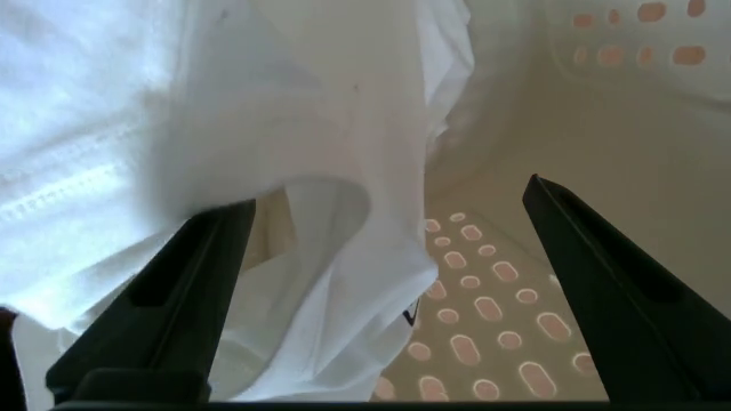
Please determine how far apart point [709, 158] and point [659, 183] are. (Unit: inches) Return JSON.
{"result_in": 1.3}
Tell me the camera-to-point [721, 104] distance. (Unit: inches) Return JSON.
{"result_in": 10.0}
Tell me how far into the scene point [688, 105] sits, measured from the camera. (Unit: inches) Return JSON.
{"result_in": 10.8}
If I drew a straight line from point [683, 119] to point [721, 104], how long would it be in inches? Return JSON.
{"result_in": 0.9}
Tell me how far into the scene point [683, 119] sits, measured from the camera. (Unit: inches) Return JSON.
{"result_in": 10.9}
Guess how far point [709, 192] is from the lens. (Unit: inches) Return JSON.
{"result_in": 10.2}
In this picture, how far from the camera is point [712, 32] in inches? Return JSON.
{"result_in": 9.9}
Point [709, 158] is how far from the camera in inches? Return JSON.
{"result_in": 10.3}
